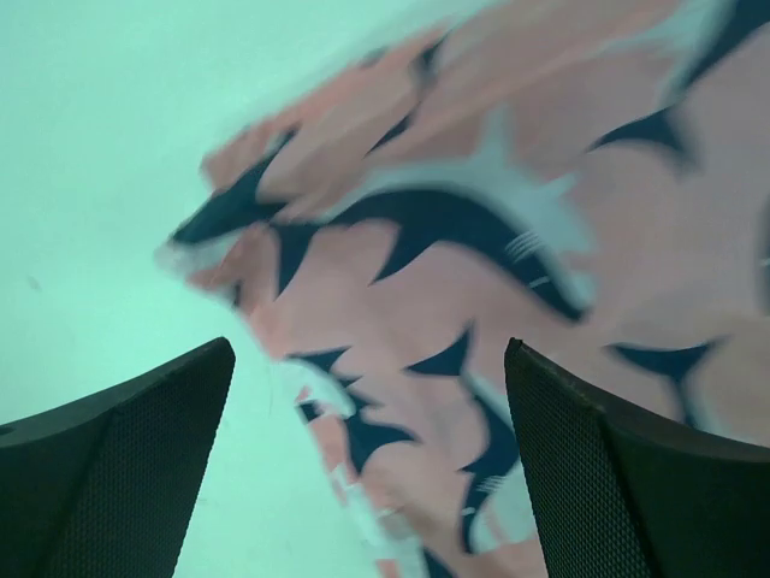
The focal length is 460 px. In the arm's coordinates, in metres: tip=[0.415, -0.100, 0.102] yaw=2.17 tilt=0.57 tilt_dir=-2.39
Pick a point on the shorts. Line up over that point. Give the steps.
Shorts: pixel (481, 302)
Going straight down, the gripper lands at: (391, 272)
Error right in the picture ~ 0.043 m
Error up in the picture ~ -0.013 m
Picture right, in the arm's axes = (cos(yaw), sin(yaw)) = (cos(2.17), sin(2.17)) = (-0.564, 0.826)
Picture up, in the arm's axes = (-sin(yaw), cos(yaw)) = (-0.826, -0.564)
Move = error right * picture right + error up * picture up = 0.043 * (-0.564, 0.826) + (-0.013) * (-0.826, -0.564) = (-0.014, 0.043) m
Target = tip + move = (0.415, -0.100) + (-0.014, 0.043) = (0.401, -0.057) m
Distance to move = sqrt((-0.014)**2 + 0.043**2) = 0.045 m
Lined up already (within 0.02 m)? 0.045 >= 0.02, so no
